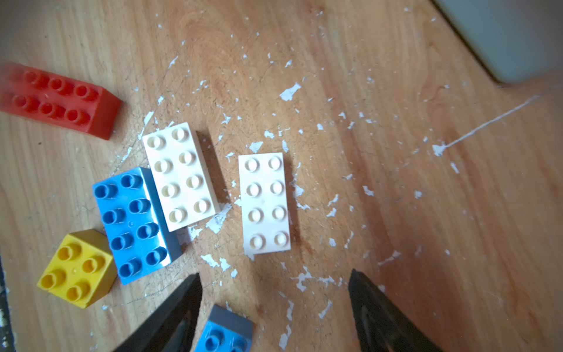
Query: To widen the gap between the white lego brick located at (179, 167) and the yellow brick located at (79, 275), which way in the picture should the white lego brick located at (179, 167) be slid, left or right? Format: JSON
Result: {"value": "right"}
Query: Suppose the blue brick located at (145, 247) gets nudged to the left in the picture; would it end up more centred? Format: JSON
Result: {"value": "no"}
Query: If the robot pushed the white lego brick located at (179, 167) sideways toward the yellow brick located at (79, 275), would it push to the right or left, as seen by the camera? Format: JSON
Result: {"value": "left"}
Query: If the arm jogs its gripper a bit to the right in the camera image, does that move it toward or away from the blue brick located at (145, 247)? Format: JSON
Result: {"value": "away from"}
